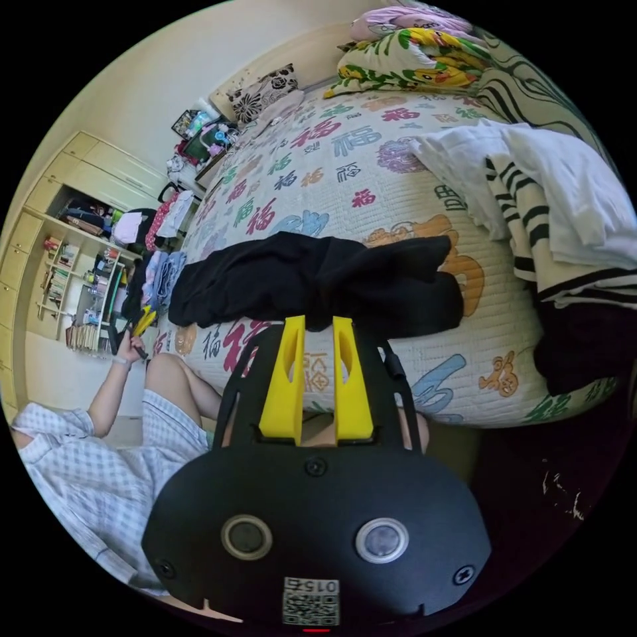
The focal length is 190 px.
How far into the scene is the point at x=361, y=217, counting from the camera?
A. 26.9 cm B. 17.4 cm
A. 26.9 cm

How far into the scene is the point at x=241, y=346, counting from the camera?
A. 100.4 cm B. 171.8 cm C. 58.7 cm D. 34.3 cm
D. 34.3 cm

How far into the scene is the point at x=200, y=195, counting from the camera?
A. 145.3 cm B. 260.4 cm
A. 145.3 cm

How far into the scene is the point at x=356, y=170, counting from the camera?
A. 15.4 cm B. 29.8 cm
B. 29.8 cm

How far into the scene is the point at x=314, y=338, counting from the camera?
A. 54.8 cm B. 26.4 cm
B. 26.4 cm

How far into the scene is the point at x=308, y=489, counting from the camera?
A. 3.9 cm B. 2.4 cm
A. 3.9 cm

